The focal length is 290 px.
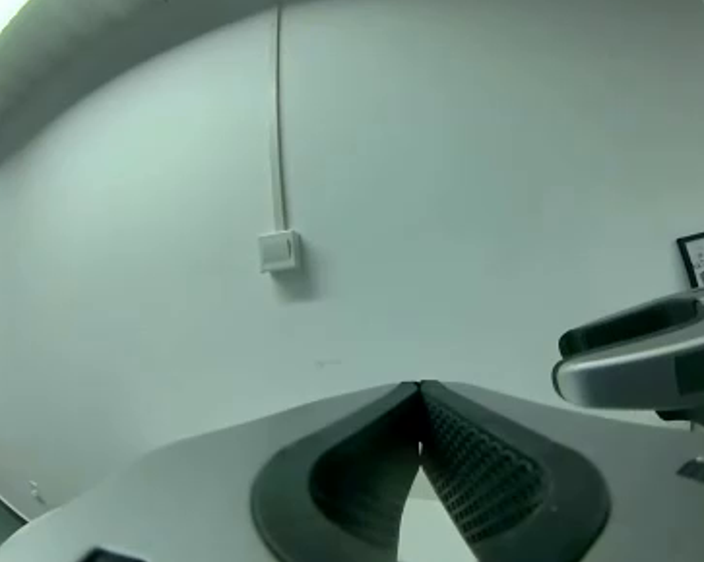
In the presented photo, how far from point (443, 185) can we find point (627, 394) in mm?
607

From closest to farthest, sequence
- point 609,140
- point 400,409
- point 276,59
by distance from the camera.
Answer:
1. point 400,409
2. point 609,140
3. point 276,59

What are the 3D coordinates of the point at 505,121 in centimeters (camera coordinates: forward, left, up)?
(59.2, -36.9, 39.9)

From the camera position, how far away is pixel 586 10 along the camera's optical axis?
1.706 feet

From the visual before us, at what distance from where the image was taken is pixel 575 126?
54.8 centimetres

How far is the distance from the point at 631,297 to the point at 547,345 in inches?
10.25

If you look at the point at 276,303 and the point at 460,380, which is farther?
the point at 276,303

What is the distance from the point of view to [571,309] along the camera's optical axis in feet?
1.823

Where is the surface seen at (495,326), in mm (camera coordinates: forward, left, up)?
(597, -313, -108)

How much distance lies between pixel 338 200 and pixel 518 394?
619 millimetres

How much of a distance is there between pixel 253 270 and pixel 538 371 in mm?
716

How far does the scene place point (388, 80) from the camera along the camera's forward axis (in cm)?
66.0

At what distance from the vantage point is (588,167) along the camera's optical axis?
542 mm

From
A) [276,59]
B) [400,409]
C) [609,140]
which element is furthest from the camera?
[276,59]

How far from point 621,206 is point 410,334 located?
0.628 meters

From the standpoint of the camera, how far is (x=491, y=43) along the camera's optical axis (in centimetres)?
59.8

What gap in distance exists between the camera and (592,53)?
1.722 feet

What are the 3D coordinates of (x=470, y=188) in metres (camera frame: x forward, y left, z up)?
(0.611, -0.268, 0.212)

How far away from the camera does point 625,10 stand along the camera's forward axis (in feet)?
1.575

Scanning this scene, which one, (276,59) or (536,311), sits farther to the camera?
(276,59)

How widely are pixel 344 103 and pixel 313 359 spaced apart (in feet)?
2.103

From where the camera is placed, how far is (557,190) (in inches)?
22.14
